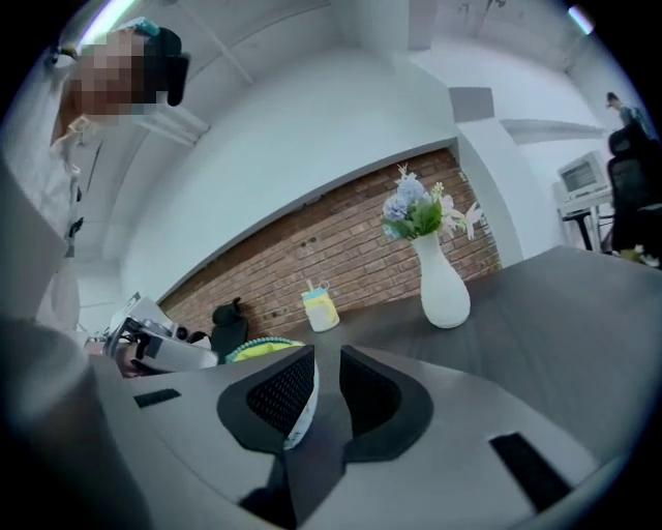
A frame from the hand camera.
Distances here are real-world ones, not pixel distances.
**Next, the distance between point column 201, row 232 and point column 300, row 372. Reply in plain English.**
distance from point column 201, row 232 to point column 300, row 372 is roughly 55.9 in

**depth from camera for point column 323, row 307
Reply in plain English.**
Relative to the camera, point column 323, row 307 sits at a depth of 23.2 in.

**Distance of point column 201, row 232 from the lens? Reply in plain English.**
Point column 201, row 232 lies at roughly 40.9 in from the camera.

